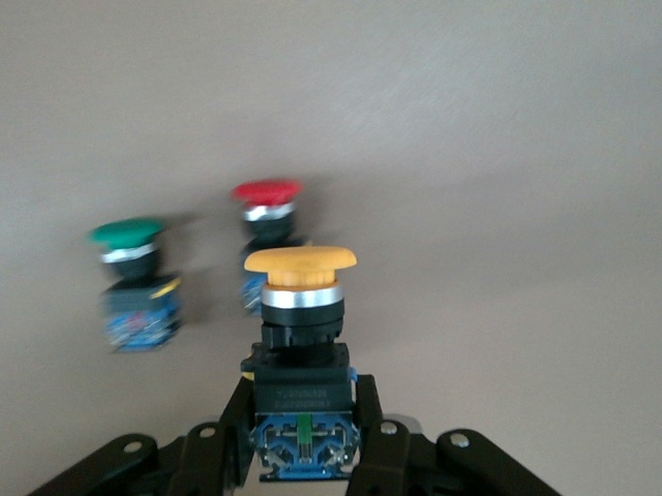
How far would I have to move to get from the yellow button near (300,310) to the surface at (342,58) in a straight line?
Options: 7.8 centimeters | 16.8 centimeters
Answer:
16.8 centimeters
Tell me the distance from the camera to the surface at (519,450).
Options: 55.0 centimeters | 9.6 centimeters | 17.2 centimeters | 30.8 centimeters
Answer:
30.8 centimeters
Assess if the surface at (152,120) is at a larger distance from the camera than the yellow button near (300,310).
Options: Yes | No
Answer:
Yes
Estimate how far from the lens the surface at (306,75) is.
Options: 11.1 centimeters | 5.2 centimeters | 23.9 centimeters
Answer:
23.9 centimeters
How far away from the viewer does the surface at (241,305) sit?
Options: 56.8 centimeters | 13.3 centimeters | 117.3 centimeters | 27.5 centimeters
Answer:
27.5 centimeters
